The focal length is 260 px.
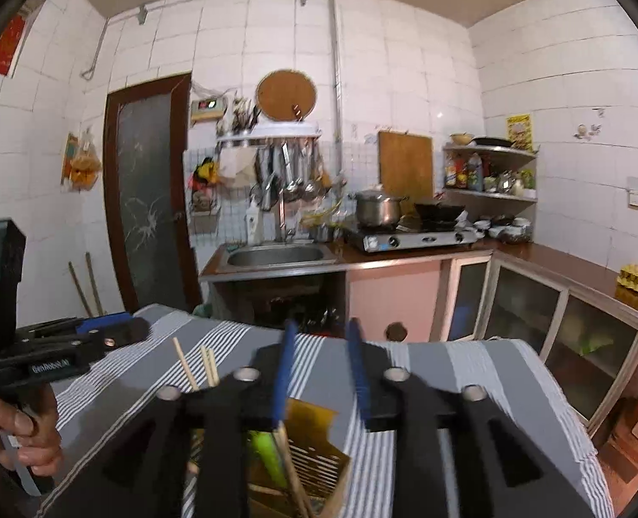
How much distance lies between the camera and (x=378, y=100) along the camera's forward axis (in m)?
1.471

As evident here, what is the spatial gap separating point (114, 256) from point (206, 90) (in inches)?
49.03

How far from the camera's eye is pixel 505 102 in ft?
4.516

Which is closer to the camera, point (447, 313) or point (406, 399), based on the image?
point (406, 399)

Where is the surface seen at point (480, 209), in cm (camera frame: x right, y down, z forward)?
(128.3, -39.0, 176.3)

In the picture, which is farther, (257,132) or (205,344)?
(257,132)

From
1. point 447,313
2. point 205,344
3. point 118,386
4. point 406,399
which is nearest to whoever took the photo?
point 406,399

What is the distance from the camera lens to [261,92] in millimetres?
1301

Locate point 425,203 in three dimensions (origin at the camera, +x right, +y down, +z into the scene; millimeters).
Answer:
(602, -316, 1367)

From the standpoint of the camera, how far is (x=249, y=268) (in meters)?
1.040

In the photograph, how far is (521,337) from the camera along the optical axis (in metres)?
1.072

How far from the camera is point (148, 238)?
4.692ft

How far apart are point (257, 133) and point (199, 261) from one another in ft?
2.775

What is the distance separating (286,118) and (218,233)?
801 millimetres

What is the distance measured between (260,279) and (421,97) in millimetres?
1651

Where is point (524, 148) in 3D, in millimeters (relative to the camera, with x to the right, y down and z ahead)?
(1507, -810, 1338)

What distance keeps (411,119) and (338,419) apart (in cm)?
181.8

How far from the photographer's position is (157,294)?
1.538m

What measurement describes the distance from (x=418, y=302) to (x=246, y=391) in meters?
1.353

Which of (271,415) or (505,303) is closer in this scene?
(271,415)

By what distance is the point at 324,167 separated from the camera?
148.8 cm

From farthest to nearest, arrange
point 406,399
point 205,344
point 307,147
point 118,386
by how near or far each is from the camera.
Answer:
point 307,147 > point 205,344 > point 118,386 > point 406,399

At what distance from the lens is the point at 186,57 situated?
113.4 cm
